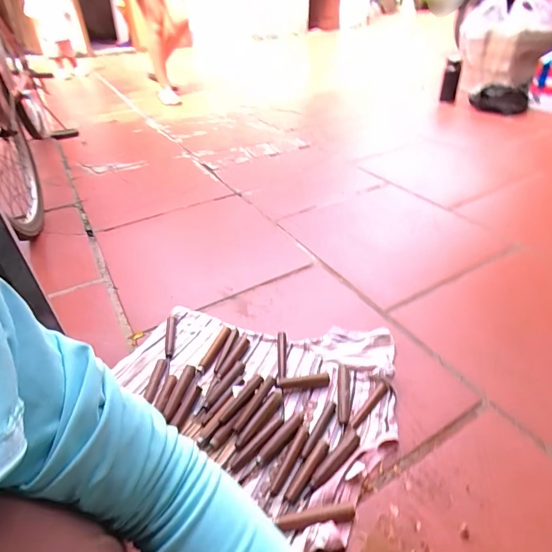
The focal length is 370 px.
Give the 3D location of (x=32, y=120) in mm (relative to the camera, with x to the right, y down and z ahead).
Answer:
(-1291, -823, 1985)

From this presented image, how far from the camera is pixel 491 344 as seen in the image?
850 millimetres

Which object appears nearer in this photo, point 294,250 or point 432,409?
point 432,409

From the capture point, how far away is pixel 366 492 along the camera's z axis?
562mm

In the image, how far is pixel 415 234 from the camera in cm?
126.2

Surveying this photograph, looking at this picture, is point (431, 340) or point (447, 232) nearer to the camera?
point (431, 340)

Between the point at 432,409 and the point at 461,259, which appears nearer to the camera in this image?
the point at 432,409

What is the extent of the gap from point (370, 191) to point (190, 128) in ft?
4.84

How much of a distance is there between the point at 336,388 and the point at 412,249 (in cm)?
67.6

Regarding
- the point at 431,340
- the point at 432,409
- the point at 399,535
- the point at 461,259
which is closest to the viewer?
the point at 399,535

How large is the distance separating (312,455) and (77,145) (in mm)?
2450

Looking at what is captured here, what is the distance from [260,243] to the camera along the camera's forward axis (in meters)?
1.24

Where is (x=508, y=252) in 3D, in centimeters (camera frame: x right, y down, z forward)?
(68.3, -6.9, 109.9)

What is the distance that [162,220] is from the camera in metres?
1.37

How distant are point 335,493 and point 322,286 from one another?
491mm

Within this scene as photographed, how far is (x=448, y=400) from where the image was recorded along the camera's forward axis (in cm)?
69.0

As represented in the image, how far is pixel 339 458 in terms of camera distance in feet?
1.90

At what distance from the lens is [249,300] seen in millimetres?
933

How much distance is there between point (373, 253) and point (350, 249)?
7.8 centimetres

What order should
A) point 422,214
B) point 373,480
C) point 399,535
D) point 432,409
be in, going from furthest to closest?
point 422,214
point 432,409
point 373,480
point 399,535

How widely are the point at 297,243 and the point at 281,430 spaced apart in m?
0.69

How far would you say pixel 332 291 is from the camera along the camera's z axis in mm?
922

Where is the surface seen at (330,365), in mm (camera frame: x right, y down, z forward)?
(108, 179, 748)
